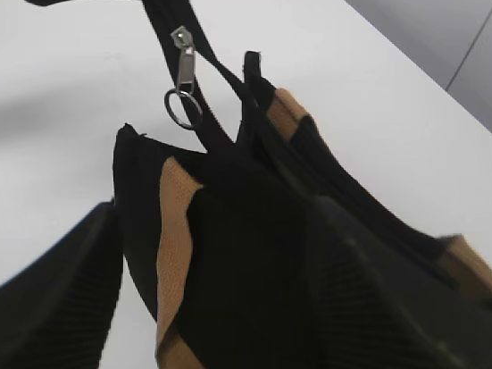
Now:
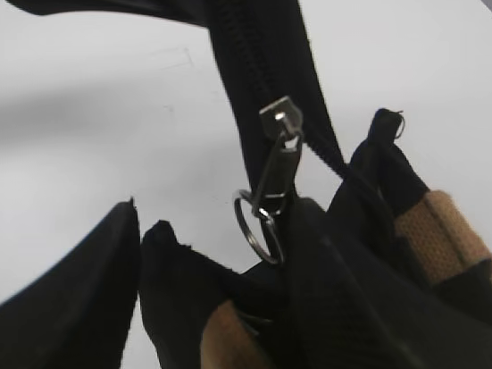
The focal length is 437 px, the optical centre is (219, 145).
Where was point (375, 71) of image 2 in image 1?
[274, 61]
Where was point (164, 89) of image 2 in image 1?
[108, 89]
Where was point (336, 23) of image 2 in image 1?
[241, 29]
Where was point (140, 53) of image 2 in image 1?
[84, 62]
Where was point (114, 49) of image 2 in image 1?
[61, 61]
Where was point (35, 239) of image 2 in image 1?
[13, 213]
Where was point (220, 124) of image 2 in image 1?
[158, 111]
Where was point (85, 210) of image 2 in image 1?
[53, 187]
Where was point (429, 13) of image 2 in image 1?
[311, 17]
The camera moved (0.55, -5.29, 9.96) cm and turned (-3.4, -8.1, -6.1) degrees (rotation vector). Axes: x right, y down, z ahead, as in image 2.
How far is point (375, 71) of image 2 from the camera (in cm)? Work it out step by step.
In image 1: (274, 61)
Lens distortion: small
Corrected for the turn = (274, 61) rotated by (3.4, 8.1, 6.1) degrees = (350, 41)
Disparity in y = 41 - 71 = -30 px
Pixels from centre = 41 - 145 = -104 px
Depth = (focal length * move down - pixels from centre * move ahead) / disparity = (437 * (-5.29) - (-104) * 9.96) / (-30) = (-2311.73 - (-1035.84)) / (-30) = -1275.89 / (-30) = 42.5 cm
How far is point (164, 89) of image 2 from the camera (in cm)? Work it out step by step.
In image 1: (108, 89)
Lens distortion: small
Corrected for the turn = (108, 89) rotated by (3.4, 8.1, 6.1) degrees = (179, 56)
Disparity in y = 56 - 89 = -33 px
Pixels from centre = 56 - 145 = -89 px
Depth = (focal length * move down - pixels from centre * move ahead) / disparity = (437 * (-5.29) - (-89) * 9.96) / (-33) = (-2311.73 - (-886.44)) / (-33) = -1425.29 / (-33) = 43.2 cm
